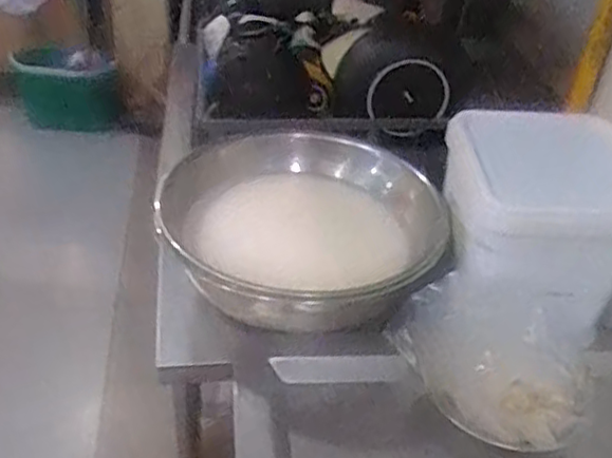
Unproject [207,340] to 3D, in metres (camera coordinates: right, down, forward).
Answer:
(-0.127, 0.144, 0.926)

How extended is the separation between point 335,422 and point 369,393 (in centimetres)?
5.5

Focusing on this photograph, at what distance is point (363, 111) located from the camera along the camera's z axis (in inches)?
49.49

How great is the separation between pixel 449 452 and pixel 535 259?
0.790 ft

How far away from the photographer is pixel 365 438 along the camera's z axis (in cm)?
85.2

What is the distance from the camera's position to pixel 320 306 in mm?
889

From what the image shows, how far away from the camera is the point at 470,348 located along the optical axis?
0.84m

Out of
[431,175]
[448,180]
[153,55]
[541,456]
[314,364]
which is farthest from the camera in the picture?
[153,55]

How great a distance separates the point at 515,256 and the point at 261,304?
12.17 inches

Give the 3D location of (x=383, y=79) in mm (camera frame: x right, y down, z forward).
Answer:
(132, -257, 1229)

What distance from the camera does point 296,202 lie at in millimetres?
1069

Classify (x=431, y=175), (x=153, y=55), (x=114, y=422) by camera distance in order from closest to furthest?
(x=431, y=175) < (x=114, y=422) < (x=153, y=55)

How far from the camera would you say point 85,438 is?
187.4cm

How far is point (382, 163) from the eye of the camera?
1066 mm

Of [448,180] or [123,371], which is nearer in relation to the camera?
[448,180]

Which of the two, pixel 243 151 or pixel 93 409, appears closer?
pixel 243 151

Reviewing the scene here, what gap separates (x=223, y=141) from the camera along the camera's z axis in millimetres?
1151

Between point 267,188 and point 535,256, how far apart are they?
42.9 cm

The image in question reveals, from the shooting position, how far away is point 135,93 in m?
2.84

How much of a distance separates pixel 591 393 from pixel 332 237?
0.40 m

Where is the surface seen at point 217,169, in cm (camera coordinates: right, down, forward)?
(-13.8, -9.3, 111.0)

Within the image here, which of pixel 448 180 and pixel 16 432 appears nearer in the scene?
pixel 448 180

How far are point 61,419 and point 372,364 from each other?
1.33 m
